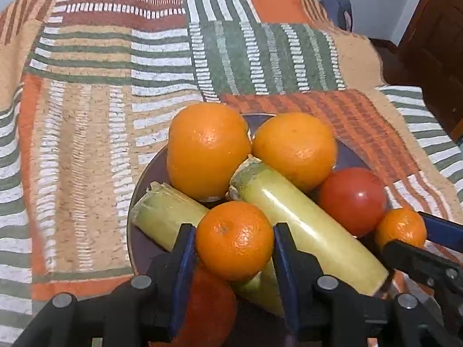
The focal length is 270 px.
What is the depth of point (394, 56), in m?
1.785
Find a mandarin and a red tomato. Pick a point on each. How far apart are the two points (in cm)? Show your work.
Mandarin: pixel (234, 241), depth ≈ 10.2 cm
Red tomato: pixel (352, 200), depth ≈ 15.6 cm
Offset in the image plane ≈ 7.3 cm
Depth offset = 15.6 - 10.2 = 5.4 cm
Distance = sqrt(offset in the image plane^2 + depth offset^2) = sqrt(7.3^2 + 5.4^2) = 9.1 cm
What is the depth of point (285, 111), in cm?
26.6
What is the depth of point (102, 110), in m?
0.233
